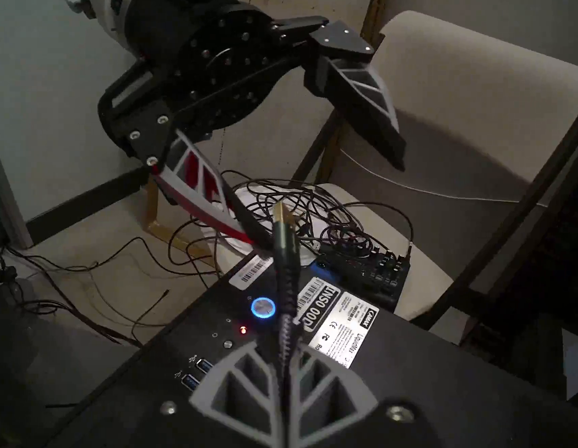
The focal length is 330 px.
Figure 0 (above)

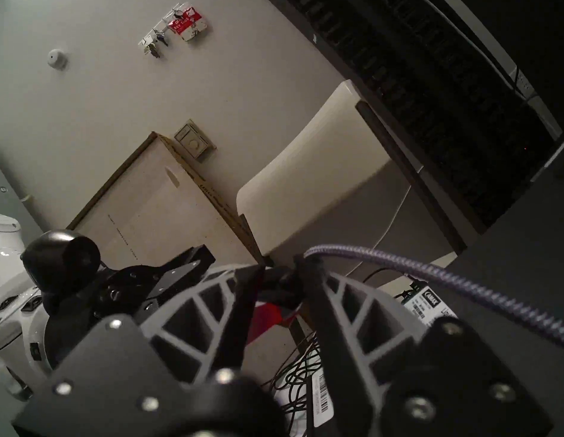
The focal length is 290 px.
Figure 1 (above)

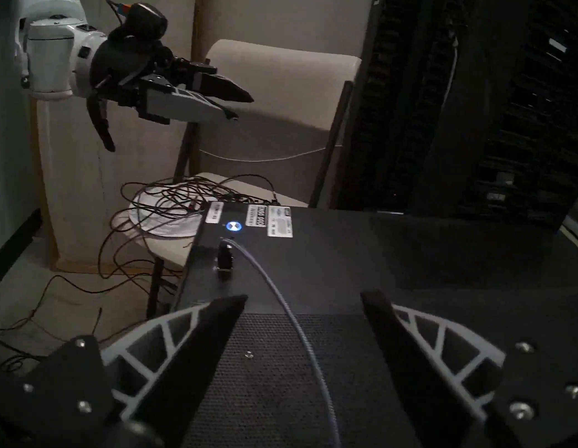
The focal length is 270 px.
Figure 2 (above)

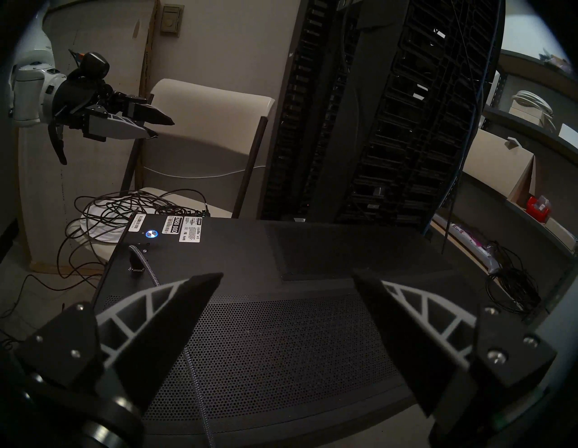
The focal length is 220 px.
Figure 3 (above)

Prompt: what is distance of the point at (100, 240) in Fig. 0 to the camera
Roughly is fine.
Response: 1218 millimeters, roughly.

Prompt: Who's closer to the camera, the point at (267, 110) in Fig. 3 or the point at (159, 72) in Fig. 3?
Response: The point at (267, 110) in Fig. 3, I think.

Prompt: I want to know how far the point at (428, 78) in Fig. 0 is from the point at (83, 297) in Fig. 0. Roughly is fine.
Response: Roughly 1140 millimeters.

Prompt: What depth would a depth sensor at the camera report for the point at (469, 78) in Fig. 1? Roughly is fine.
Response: Somewhere near 774 millimeters.

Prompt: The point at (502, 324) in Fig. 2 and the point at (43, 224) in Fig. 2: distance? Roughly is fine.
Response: I'd say 1463 millimeters.

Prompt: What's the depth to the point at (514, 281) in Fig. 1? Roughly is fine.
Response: It's 143 millimeters away.

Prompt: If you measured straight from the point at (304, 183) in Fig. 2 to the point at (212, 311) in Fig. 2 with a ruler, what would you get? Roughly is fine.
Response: Roughly 1189 millimeters in a straight line.

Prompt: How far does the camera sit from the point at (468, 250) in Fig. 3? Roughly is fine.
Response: About 1100 millimeters.

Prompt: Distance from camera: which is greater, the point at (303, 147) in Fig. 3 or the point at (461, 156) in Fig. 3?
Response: The point at (303, 147) in Fig. 3.

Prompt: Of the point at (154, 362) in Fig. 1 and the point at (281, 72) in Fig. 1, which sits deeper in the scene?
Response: The more distant is the point at (281, 72) in Fig. 1.

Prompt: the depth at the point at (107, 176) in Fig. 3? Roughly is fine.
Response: Maybe 833 millimeters.

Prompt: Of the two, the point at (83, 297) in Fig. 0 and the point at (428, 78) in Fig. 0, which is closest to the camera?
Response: The point at (428, 78) in Fig. 0 is nearer the lens.

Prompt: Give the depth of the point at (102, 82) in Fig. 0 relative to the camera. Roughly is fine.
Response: 1149 millimeters.

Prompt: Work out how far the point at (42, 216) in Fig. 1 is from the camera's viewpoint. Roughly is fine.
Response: That's 1080 millimeters.

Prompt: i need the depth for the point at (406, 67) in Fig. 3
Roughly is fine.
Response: I'd estimate 346 millimeters.

